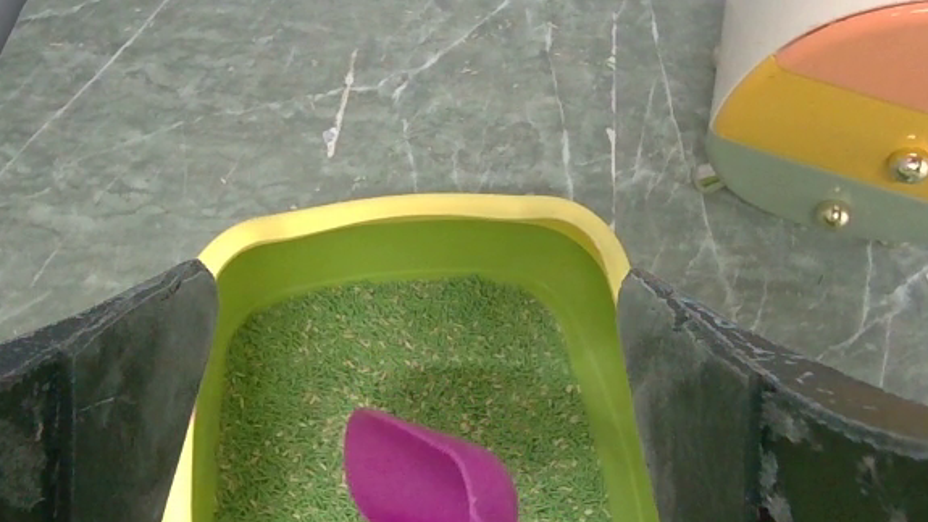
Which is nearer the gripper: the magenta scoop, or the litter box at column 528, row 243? The magenta scoop
